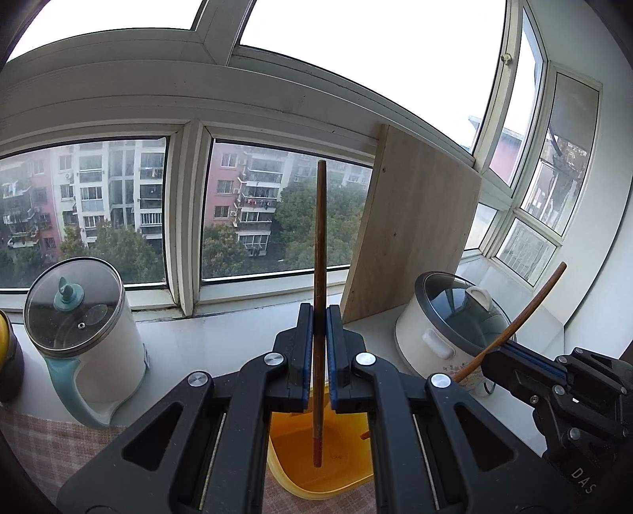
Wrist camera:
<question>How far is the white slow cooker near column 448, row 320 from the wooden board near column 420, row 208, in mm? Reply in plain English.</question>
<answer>It comes to 256 millimeters.</answer>
